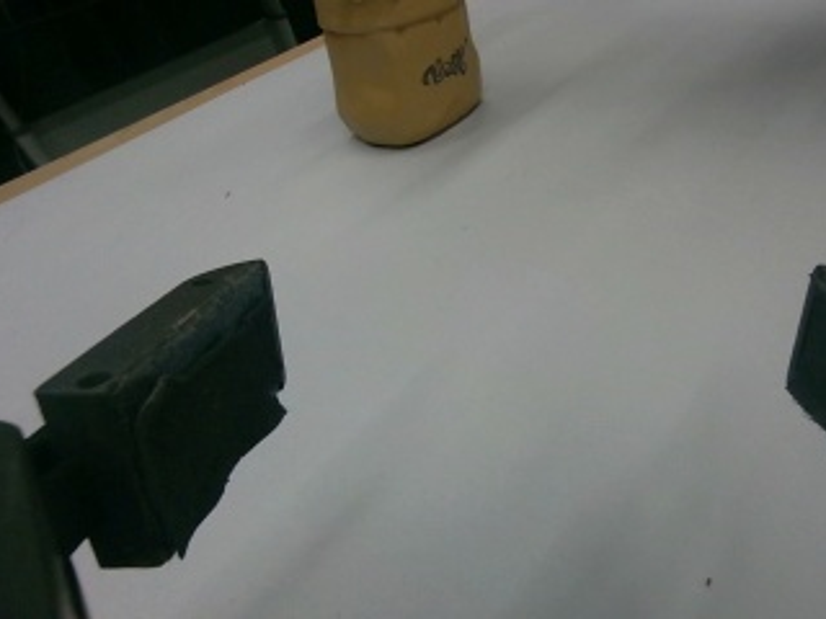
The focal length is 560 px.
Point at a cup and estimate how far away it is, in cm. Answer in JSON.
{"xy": [398, 65], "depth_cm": 27.7}
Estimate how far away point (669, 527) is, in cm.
13.6
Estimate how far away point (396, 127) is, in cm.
29.6
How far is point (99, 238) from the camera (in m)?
0.290
